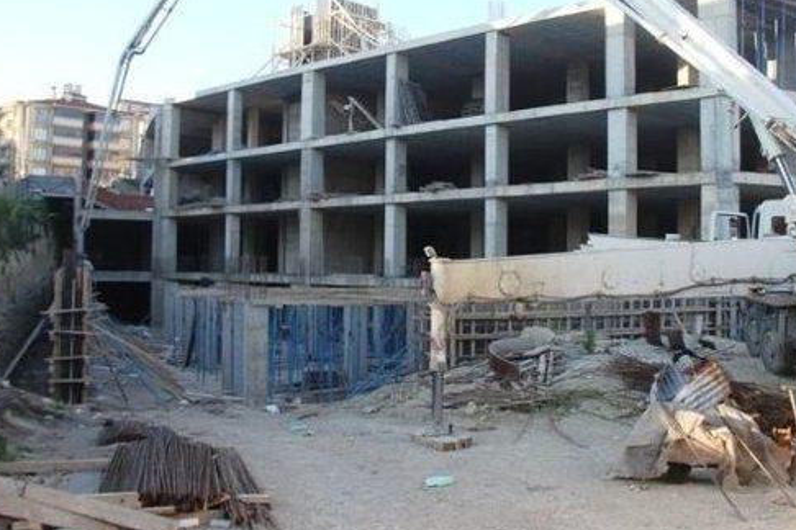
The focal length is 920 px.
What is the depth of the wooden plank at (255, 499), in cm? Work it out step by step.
Endpoints: (237, 498), (270, 498)
True size ≈ 30.1 cm
Apparent size = 270 − 237 = 33 px
Depth = focal length × true size / apparent size = 920 × 30.1 / 33 = 839.2 cm
